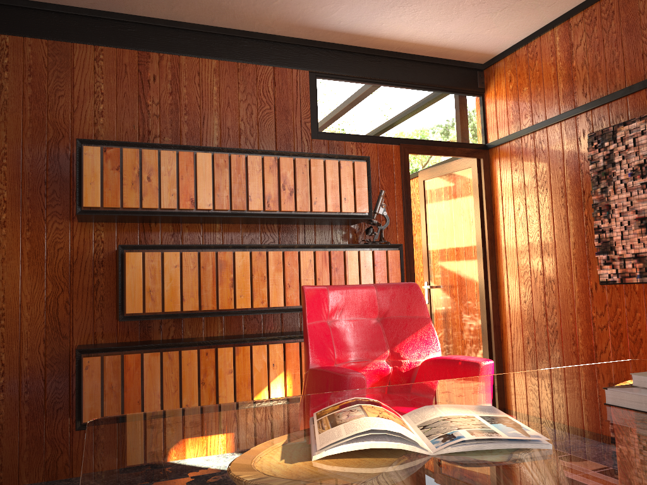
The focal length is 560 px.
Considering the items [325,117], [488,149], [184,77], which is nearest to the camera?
[184,77]

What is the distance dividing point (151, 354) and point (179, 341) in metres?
0.19

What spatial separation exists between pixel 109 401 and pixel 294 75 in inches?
88.0

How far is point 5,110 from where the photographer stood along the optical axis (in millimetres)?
2997

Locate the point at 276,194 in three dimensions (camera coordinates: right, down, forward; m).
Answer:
(-0.27, -0.27, 3.18)

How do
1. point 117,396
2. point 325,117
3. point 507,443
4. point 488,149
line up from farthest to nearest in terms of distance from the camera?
1. point 488,149
2. point 325,117
3. point 117,396
4. point 507,443

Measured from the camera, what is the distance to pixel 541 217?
3651mm

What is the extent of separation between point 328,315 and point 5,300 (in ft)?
5.73

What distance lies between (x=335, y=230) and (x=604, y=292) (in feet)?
5.35

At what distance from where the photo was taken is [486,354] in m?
4.08

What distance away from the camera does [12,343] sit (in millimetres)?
2906

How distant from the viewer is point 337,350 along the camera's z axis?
2.36 meters

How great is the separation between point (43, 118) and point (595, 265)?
127 inches

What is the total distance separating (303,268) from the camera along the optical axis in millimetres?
3193

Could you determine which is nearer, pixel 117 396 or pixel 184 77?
pixel 117 396

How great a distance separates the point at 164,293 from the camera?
290cm

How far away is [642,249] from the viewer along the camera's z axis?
290 cm

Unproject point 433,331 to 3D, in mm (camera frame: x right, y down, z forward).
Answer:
(468, 377, 2380)

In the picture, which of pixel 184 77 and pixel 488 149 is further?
pixel 488 149

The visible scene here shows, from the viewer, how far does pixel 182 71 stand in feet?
11.1

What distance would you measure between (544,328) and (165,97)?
2772mm

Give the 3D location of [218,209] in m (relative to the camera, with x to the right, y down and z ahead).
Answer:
(-0.57, -0.18, 3.08)

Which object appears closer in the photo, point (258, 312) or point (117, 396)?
point (117, 396)
